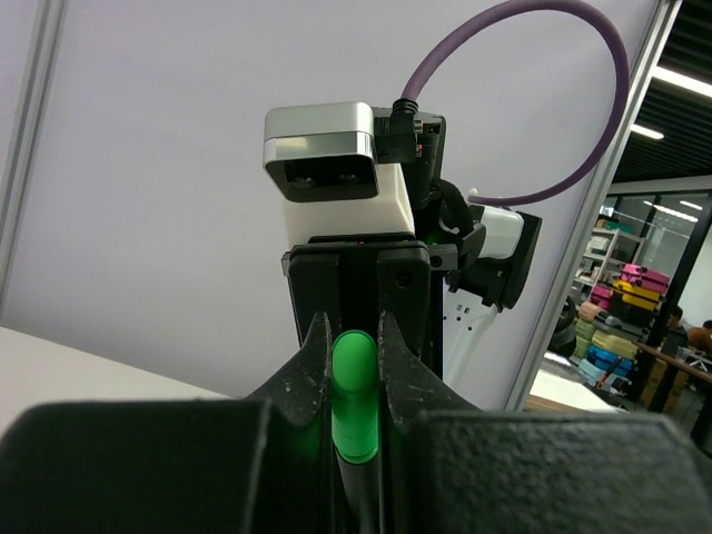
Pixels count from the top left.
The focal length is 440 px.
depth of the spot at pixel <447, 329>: 21.3 in
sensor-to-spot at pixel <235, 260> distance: 32.4 in
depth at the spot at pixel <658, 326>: 159.8 in
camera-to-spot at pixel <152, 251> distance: 32.3 in
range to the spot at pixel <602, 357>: 164.7 in
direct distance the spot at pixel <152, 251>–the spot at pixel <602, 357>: 173.7 in
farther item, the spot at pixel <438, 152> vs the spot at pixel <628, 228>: the spot at pixel <628, 228>
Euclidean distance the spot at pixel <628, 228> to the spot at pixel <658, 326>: 47.9 in
